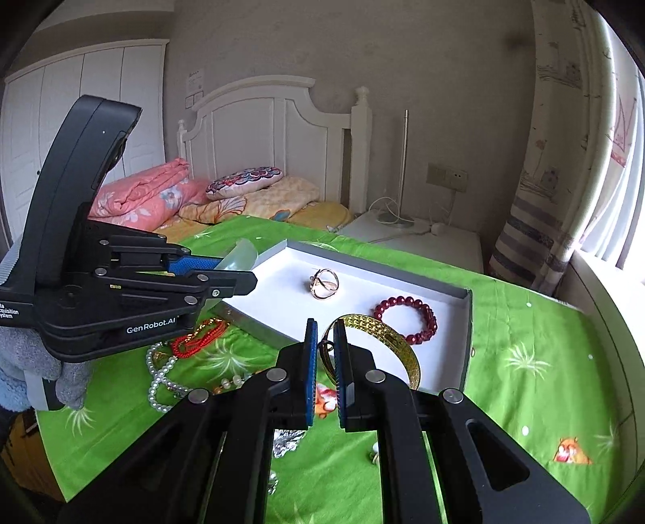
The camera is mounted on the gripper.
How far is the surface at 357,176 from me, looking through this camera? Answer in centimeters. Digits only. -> 104.7
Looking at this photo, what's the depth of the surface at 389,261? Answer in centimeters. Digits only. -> 39.9
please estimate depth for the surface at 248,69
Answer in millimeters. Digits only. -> 1097
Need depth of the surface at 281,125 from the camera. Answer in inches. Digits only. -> 44.4
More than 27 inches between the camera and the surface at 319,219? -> Yes
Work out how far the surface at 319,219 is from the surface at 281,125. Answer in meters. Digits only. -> 0.585
